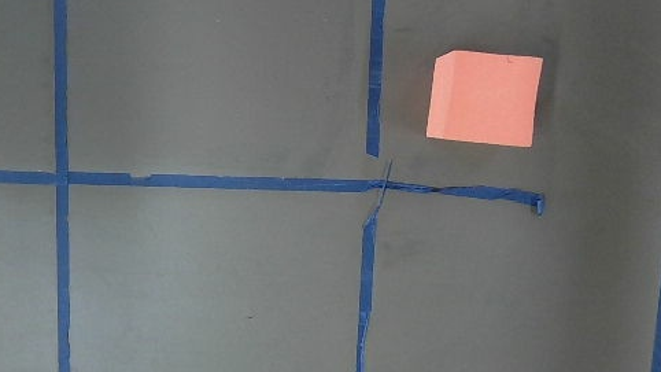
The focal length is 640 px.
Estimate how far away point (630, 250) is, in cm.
49.3
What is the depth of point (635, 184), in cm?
48.6
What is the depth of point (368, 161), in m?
0.49
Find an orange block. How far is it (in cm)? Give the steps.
Position in the image: (483, 99)
Endpoints: (431, 92), (536, 103)
Size in pixels = sqrt((536 - 431)^2 + (103 - 92)^2) = 106 px
Real size ≈ 7.4 cm
Distance = focal length * real size / size in pixels = 640 * 7.4 / 106 = 44.7 cm
